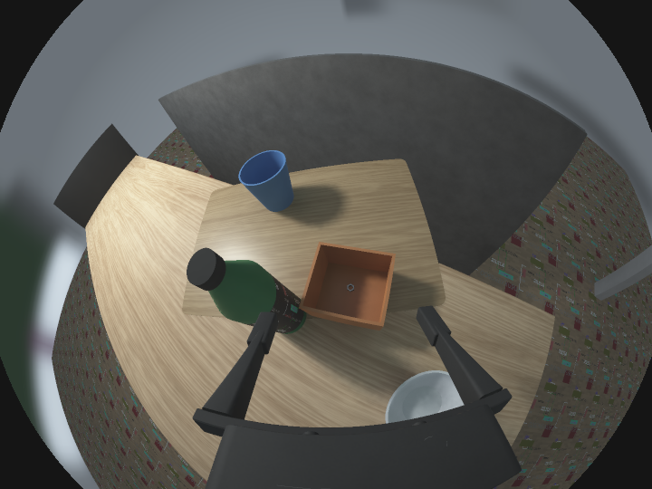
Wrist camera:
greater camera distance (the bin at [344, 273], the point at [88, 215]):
The point at [88, 215].
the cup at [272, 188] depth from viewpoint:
33.4 centimetres.
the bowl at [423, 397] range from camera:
21.2 centimetres.
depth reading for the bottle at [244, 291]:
16.4 centimetres.
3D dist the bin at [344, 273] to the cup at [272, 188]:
17.7 centimetres.
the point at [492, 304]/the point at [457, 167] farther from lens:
The point at [457, 167].
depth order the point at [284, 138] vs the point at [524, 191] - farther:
The point at [284, 138].
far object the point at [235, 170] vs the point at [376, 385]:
The point at [235, 170].
